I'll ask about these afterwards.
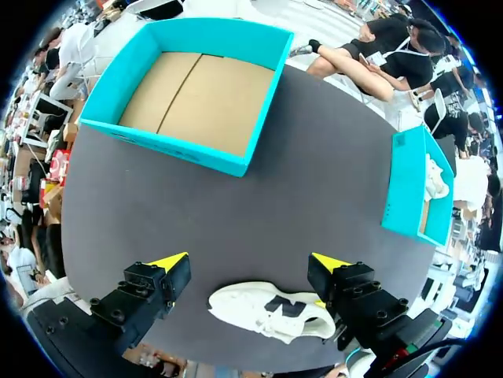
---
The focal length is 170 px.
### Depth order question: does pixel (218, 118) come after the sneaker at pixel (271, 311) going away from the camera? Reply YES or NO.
YES.

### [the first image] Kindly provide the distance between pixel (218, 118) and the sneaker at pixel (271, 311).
41.6 centimetres.

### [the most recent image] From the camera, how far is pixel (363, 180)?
35.8 centimetres.

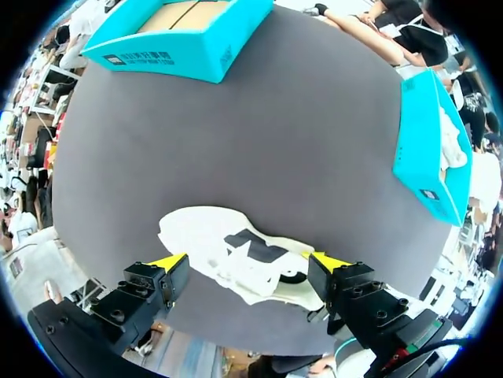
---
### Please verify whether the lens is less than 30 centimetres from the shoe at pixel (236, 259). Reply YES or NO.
YES.

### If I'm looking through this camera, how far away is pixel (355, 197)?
28.5 centimetres.

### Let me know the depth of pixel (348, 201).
28.6 centimetres.

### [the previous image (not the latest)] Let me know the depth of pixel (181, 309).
32.3 centimetres.

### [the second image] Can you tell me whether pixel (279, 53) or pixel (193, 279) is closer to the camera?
Pixel (279, 53).

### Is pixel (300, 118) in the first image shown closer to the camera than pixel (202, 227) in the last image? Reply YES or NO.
NO.

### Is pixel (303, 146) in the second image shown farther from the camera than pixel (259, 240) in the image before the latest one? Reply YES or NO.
NO.

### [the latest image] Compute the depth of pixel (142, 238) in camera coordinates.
29.6 centimetres.

